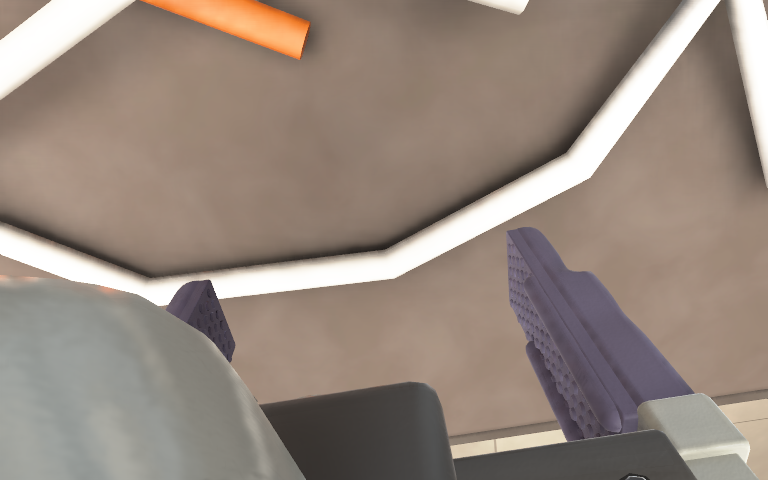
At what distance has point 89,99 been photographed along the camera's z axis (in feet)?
0.71

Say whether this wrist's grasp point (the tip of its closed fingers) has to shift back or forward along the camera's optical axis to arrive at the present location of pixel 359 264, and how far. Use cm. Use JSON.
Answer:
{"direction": "forward", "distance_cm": 8.8}

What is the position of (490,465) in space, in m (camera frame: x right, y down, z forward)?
(0.015, 0.032, 0.067)

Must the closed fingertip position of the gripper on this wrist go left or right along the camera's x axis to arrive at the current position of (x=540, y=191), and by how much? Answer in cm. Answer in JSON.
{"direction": "right", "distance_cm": 8.0}

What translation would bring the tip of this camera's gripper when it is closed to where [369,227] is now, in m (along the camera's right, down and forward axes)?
(-0.001, -0.023, 0.096)

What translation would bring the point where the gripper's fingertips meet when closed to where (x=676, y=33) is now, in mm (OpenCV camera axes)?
(121, -98, 29)

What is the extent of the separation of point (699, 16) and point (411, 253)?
0.501 ft

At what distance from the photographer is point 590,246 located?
0.867 feet

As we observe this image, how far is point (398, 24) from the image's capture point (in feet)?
0.68

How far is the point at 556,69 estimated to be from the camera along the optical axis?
220mm

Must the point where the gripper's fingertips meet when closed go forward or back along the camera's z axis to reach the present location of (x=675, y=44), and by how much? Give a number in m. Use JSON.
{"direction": "forward", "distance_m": 0.030}

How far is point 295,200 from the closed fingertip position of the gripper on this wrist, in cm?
10.2

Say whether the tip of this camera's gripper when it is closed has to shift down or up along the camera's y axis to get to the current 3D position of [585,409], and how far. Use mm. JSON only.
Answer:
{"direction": "down", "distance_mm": 20}

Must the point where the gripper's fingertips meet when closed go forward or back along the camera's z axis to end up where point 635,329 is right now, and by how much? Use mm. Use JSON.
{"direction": "back", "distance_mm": 57}

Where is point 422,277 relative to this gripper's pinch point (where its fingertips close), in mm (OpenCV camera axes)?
(28, 5, 112)

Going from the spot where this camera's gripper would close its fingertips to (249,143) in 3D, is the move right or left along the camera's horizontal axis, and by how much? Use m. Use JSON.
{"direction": "left", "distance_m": 0.058}

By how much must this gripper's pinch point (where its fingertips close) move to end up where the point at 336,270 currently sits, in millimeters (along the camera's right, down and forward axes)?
(-18, -1, 88)

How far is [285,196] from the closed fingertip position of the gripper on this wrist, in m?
0.10
